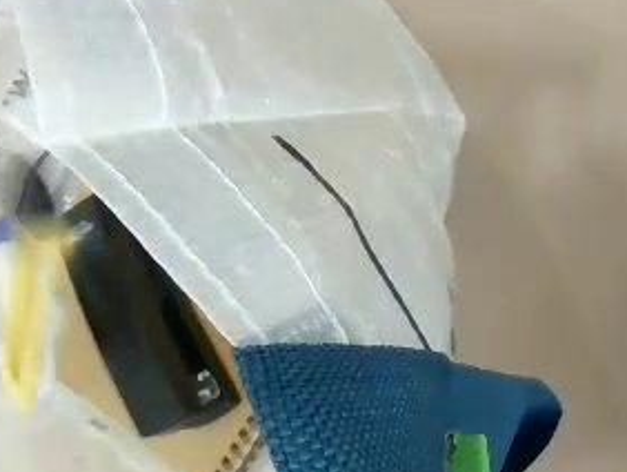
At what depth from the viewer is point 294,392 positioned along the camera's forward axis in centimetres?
8.2

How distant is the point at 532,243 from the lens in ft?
1.101

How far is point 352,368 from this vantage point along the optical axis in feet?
0.285

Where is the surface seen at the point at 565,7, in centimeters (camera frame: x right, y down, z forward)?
(10.8, -10.1, 33.0)

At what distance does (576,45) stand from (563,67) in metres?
0.012

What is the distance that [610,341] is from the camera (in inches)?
13.00

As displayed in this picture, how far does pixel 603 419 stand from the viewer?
33.1 cm

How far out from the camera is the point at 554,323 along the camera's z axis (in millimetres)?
335

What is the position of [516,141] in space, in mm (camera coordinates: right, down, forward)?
(86, -41, 335)

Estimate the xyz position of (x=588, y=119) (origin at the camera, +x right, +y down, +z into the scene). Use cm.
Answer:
(11.7, -5.1, 33.0)

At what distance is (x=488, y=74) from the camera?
337 millimetres

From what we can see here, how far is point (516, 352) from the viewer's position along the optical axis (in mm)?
338

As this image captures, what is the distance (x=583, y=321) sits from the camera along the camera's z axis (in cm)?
33.2

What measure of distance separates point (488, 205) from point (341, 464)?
0.268 m
